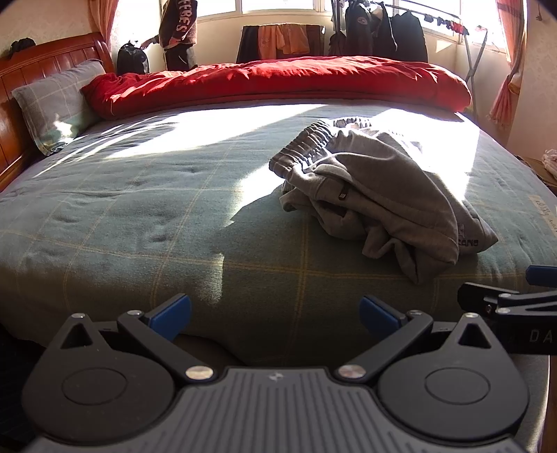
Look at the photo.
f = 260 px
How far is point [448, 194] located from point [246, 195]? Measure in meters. 0.271 m
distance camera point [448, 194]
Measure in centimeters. 26.0 cm
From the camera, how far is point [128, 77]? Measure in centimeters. 103.5 cm
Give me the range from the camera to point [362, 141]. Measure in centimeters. 28.9 cm
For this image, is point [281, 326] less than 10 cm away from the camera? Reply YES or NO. NO
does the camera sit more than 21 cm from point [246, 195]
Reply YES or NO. YES
